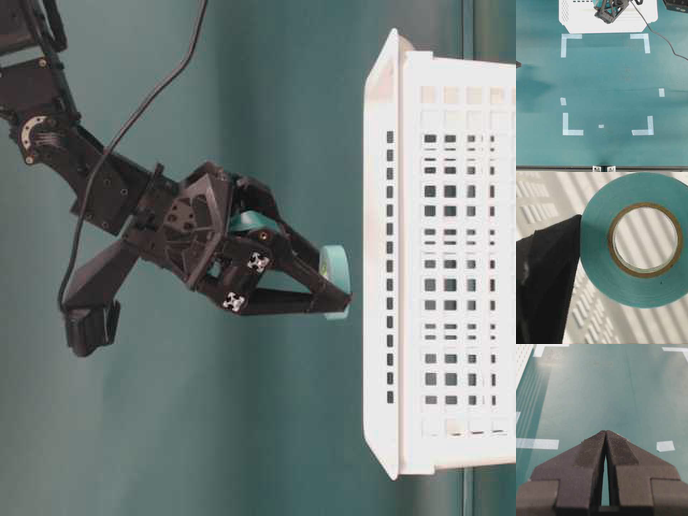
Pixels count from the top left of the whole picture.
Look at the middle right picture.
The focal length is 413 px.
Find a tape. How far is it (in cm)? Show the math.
Pixel: (646, 287)
Endpoints: (645, 172), (645, 308)
Apparent size = 308 − 172 = 136 px
True size ≈ 5.2 cm
Distance = focal length × true size / apparent size = 413 × 5.2 / 136 = 15.8 cm
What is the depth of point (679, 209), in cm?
15.3
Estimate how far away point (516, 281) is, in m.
0.089
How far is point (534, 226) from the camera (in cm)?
22.8
